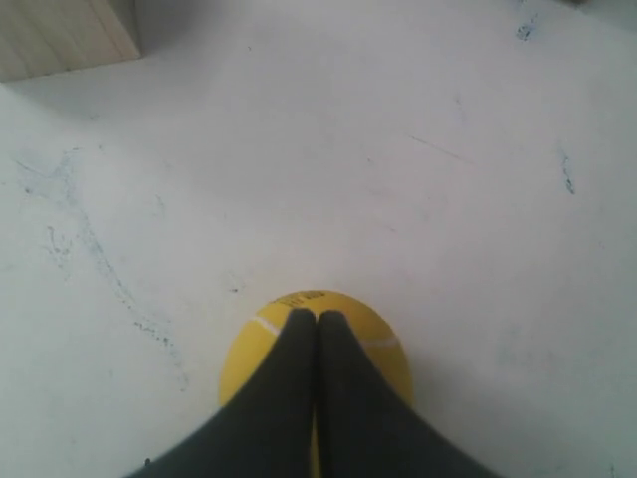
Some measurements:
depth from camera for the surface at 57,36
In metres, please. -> 0.184 metres
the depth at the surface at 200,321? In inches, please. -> 7.3 inches
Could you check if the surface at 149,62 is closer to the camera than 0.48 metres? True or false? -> true
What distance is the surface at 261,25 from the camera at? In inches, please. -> 8.4 inches
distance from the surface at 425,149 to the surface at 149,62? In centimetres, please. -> 12.1 centimetres
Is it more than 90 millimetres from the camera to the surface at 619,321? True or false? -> true
